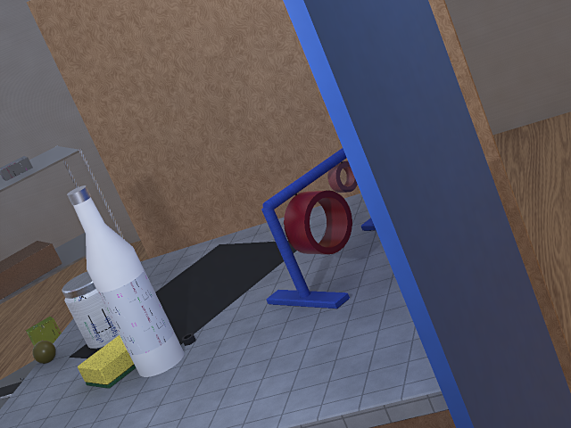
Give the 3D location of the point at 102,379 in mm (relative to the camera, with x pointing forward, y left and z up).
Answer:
(1629, 280, -253)

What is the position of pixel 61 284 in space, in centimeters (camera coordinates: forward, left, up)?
(547.2, 115.3, -36.4)

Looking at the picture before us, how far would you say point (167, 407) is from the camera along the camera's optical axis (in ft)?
4.887

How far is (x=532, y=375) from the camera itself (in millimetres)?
1733

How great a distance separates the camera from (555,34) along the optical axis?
4675 mm

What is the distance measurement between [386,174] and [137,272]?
51.9 centimetres

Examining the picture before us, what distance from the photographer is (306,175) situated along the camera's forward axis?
1.634 m

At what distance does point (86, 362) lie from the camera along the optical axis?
166.8cm

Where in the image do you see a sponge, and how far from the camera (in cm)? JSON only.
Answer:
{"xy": [107, 365], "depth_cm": 162.9}

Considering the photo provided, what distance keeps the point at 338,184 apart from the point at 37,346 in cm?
59.7

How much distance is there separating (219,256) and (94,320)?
317 mm

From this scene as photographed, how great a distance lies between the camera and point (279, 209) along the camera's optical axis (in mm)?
2286

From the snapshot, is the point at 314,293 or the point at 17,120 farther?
the point at 17,120

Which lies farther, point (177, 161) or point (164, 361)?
point (177, 161)

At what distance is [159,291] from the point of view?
1960mm

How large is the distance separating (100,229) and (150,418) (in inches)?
11.27

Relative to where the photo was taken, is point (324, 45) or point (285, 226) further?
point (285, 226)

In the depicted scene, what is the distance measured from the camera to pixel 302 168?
2.238m
